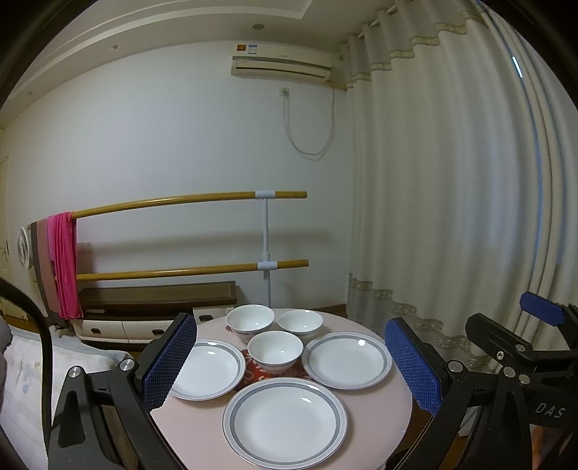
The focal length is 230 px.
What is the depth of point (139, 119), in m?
1.100
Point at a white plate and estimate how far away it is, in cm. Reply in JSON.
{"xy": [284, 423], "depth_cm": 27.2}
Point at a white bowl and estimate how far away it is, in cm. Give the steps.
Position in the image: (302, 324)
Edge pixels: (277, 323), (322, 323)
Span in the image = 322 - 277 = 45 px
True span ≈ 10.7 cm
Distance from the camera = focal length × true span / span in the image = 230 × 10.7 / 45 = 54.7 cm
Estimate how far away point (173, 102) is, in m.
1.147
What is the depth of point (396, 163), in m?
1.144
